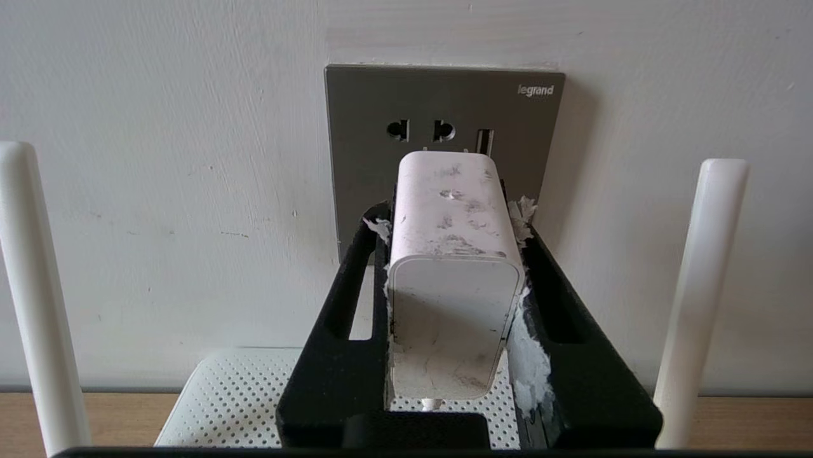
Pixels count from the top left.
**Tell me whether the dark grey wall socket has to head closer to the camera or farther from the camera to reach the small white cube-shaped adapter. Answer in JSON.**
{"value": "closer"}

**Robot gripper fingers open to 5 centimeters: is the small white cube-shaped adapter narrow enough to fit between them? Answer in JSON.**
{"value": true}

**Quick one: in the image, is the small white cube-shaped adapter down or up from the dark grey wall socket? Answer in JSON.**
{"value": "down"}

